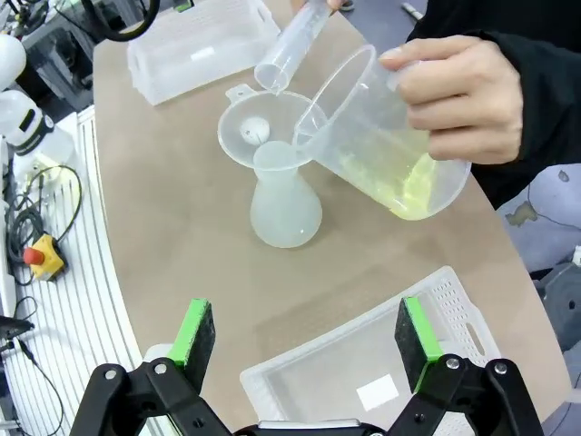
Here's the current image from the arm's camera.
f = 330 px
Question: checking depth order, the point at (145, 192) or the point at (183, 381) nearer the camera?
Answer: Of the point at (145, 192) and the point at (183, 381), nearest the camera position is the point at (183, 381).

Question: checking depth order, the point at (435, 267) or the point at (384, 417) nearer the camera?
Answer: Of the point at (435, 267) and the point at (384, 417), nearest the camera position is the point at (384, 417).

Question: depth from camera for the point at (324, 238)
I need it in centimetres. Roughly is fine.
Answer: The camera sees the point at (324, 238) at a depth of 47 cm.

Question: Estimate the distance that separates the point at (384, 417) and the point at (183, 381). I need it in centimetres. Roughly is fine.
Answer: Measured point to point, the point at (384, 417) and the point at (183, 381) are 40 cm apart.

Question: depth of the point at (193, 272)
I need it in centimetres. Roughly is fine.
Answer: The scene depth at the point at (193, 272) is 47 cm.

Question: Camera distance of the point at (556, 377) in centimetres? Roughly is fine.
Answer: Measured from the camera, the point at (556, 377) is 37 cm away.

